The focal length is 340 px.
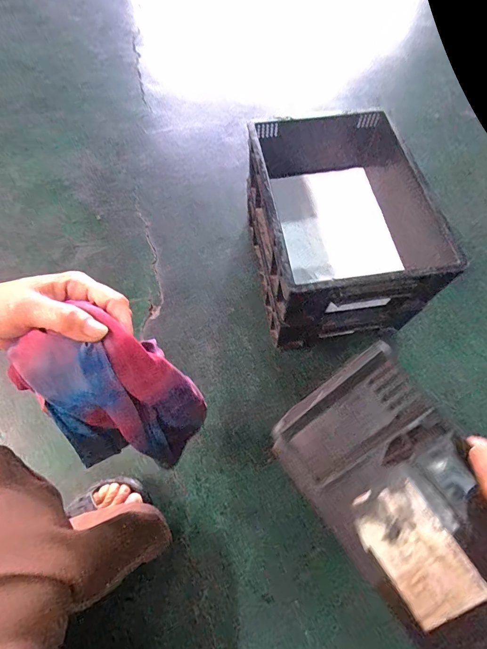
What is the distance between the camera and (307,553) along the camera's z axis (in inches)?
20.18

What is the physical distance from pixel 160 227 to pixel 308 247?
0.36 m

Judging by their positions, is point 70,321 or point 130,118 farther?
point 130,118

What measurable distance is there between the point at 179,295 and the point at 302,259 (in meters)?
0.25

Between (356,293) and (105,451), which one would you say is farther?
(356,293)

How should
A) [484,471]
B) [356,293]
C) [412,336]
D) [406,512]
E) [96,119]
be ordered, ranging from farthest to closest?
[96,119], [412,336], [356,293], [406,512], [484,471]

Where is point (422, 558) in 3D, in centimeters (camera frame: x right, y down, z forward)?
(12.3, 16.0, 23.5)

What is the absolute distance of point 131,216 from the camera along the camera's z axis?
772mm

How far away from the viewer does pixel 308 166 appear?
2.138ft

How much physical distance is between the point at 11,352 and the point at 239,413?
0.41 metres

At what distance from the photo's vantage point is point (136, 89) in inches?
35.40

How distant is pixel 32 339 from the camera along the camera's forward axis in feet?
0.77

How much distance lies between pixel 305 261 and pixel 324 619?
0.53 metres

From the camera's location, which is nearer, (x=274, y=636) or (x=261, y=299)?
(x=274, y=636)

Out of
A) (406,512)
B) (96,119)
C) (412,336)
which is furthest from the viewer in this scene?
(96,119)

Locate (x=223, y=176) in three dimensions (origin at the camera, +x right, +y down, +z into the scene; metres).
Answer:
(-0.047, -0.354, 0.818)

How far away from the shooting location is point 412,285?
0.45 metres

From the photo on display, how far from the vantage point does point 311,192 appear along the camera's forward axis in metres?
0.68

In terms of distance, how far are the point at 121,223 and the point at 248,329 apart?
38.9cm

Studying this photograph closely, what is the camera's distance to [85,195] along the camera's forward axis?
0.79 meters

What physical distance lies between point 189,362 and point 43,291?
393 mm

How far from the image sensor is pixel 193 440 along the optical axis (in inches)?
22.50

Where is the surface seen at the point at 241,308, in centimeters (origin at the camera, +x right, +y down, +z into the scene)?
(-0.4, -3.1, 67.0)
